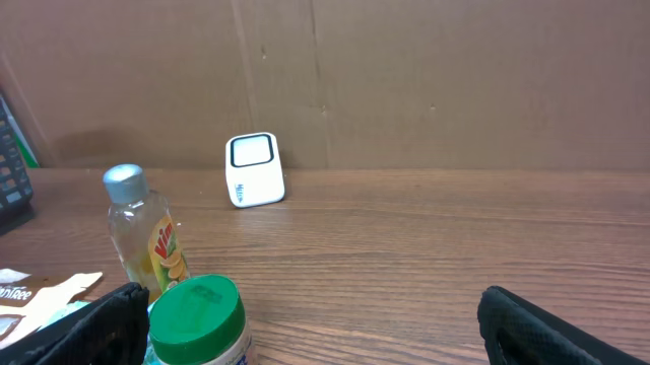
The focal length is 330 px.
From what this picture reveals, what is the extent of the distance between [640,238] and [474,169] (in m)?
0.244

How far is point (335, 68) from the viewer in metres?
0.572

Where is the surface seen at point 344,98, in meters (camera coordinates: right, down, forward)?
(0.041, -0.148, 0.592)

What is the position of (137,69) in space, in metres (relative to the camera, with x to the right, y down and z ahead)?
(-0.386, -0.234, 0.684)

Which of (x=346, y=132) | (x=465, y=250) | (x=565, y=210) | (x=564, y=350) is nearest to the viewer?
(x=564, y=350)

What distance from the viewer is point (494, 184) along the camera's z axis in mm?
530

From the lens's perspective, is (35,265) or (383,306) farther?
(35,265)

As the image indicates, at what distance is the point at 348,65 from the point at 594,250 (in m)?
0.429

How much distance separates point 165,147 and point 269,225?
414 millimetres

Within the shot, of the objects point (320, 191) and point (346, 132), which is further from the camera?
point (346, 132)

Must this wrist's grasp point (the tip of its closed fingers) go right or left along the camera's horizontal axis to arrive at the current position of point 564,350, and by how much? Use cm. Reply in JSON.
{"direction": "right", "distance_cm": 4.7}

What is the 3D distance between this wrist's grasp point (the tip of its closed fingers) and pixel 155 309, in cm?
19.7

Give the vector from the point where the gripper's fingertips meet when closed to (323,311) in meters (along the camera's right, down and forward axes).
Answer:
(0.002, 0.096, 0.233)

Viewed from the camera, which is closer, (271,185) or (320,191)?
(271,185)

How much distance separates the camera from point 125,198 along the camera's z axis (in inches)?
10.98

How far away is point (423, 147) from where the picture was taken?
0.594 meters

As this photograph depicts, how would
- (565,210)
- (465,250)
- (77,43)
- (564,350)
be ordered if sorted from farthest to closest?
(77,43) → (565,210) → (465,250) → (564,350)

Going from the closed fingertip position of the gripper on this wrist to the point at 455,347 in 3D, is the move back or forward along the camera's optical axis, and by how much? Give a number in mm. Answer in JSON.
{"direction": "forward", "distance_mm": 183}

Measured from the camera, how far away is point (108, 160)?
0.829 metres

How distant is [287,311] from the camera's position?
13.10 inches

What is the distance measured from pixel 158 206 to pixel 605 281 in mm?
441

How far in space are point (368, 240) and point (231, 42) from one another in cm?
43.8

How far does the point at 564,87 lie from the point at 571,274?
30.8cm

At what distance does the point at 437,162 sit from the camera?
23.58 inches

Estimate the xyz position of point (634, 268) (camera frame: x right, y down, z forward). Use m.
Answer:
(0.323, 0.090, 0.337)

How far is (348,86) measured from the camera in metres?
0.580

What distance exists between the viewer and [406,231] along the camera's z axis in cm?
43.6
